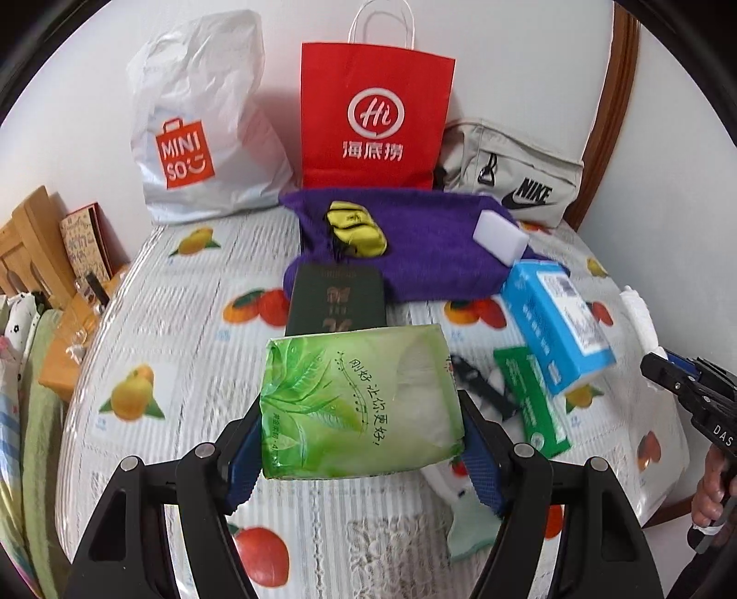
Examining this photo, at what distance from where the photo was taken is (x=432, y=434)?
0.298 ft

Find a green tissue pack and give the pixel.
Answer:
(359, 401)

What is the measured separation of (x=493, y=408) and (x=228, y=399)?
23.3 centimetres

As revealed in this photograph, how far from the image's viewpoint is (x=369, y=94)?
31.8 cm

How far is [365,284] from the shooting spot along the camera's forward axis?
240 mm

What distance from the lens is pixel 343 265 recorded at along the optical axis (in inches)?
9.93

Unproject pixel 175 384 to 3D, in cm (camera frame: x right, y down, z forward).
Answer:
(-18.1, 6.2, 22.3)

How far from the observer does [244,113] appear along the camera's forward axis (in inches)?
10.58

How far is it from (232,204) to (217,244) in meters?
0.071

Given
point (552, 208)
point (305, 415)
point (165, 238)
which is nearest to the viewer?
point (305, 415)

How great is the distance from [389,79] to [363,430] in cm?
44.3

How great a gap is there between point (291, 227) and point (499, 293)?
303mm

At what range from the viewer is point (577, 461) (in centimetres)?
20.4

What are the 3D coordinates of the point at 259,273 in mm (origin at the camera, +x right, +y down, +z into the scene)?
(-126, -56, 322)

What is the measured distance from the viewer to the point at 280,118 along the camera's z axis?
40.8 centimetres

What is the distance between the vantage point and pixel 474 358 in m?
0.279

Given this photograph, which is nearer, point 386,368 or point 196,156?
point 386,368

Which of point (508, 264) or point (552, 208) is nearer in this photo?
point (508, 264)

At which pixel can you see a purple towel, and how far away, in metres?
(429, 240), 0.394 metres
